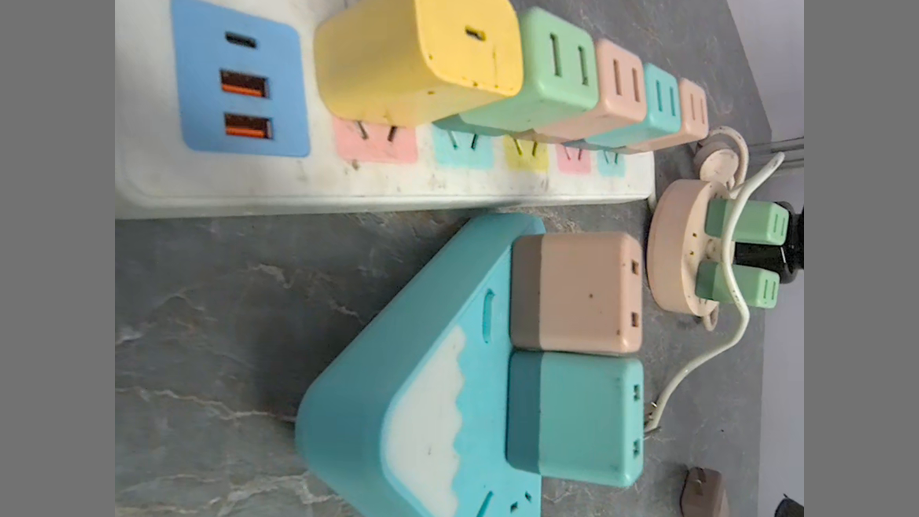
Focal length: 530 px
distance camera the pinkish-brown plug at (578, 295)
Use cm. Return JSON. {"answer_cm": 18.7}
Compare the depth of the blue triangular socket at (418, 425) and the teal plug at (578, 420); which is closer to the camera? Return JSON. {"answer": "blue triangular socket"}
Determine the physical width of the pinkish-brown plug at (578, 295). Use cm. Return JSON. {"answer_cm": 4.6}
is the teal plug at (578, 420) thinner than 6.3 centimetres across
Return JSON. {"answer": true}
